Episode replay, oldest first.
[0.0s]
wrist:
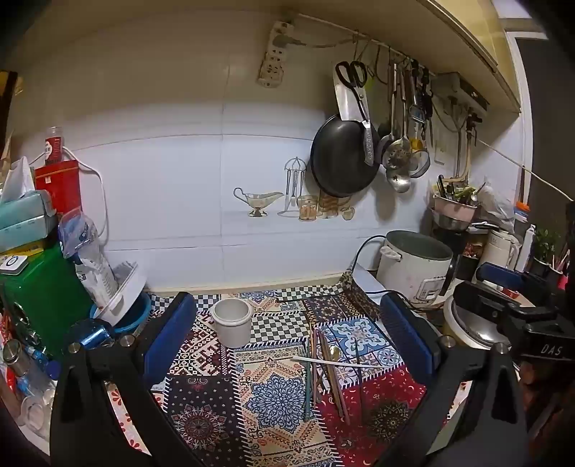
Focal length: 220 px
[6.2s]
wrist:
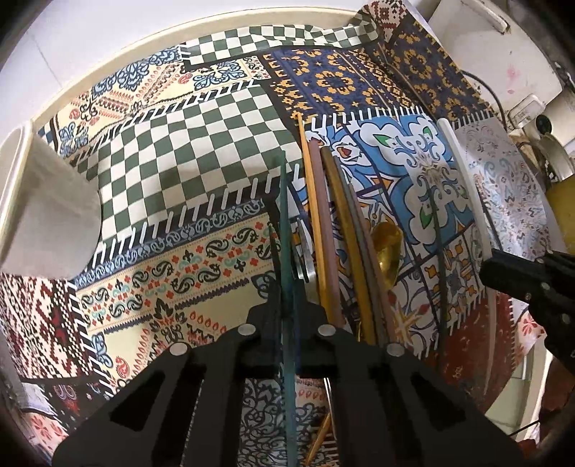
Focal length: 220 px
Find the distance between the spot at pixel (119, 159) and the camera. 136 mm
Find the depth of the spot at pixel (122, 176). 133 mm
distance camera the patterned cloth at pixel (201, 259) 129 mm
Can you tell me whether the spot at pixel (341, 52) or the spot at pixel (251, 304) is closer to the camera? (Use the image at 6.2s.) the spot at pixel (251, 304)
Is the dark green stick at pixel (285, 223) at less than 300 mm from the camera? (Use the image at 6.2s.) yes
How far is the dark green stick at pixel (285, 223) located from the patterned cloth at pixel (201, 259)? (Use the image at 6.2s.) 56 mm
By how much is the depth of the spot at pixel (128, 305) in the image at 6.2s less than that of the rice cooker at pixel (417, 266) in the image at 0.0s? 446 mm
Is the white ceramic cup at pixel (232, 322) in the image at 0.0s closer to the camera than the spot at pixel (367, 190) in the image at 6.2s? no
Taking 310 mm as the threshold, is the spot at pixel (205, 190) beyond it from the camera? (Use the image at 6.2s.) no
